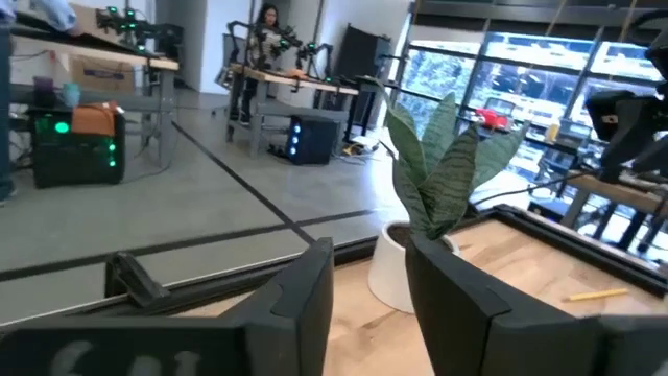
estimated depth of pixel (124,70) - 2.81 m
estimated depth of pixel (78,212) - 1.99 m
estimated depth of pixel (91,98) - 2.31 m
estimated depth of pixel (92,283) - 1.51 m
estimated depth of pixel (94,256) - 1.67 m
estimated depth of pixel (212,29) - 4.95 m
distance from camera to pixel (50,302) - 1.37 m
